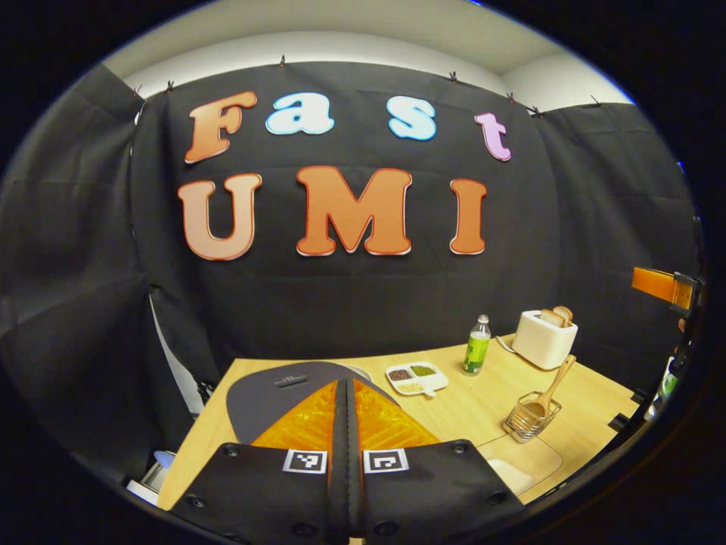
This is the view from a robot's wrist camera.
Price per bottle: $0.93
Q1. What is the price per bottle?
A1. The price per bottle is $0.93.

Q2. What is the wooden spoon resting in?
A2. A small wire basket

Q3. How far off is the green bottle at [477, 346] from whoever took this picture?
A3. 23.2 inches.

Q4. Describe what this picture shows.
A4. A fisheye view from a gripper with orange fingertips looks over a wooden table holding a few kitchen items, in front of a black curtain with colourful letters on it.

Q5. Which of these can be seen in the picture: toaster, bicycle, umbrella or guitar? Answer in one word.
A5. Toaster

